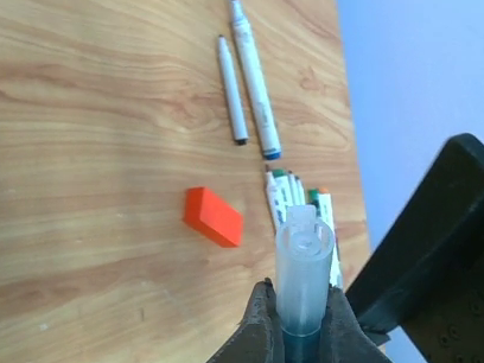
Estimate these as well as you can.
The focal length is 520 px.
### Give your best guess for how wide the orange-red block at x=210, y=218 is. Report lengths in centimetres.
It's about 2.8 cm across.

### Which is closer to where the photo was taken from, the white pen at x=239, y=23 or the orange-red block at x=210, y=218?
The orange-red block is closer to the camera.

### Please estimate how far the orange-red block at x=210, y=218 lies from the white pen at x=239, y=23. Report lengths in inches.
About 7.0 in.

